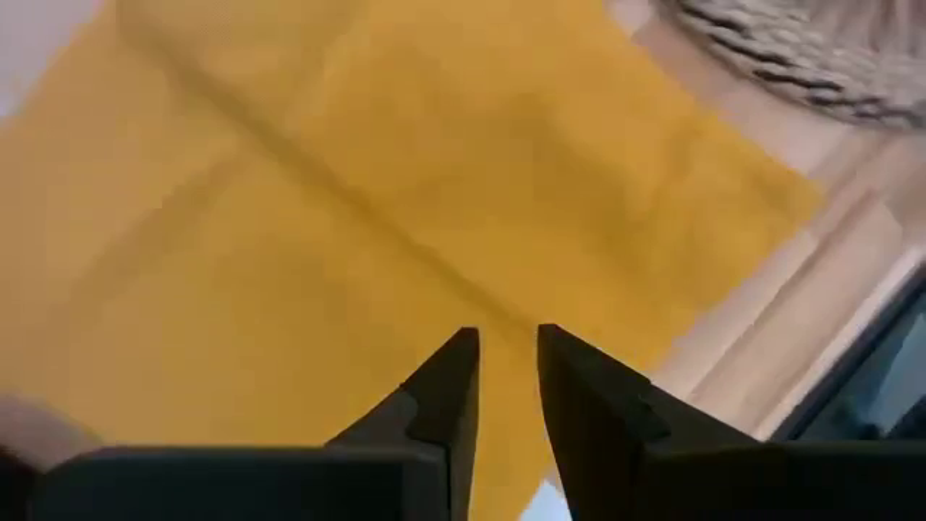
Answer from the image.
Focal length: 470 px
Q: Tell me which way, left or right, the TCP should go for the cloth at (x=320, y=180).
[A] right
[B] left
A: [B]
Q: How far ahead along the tool axis is the cloth from the TCP?
[A] 214mm
[B] 69mm
[C] 121mm
[D] 39mm
A: [B]
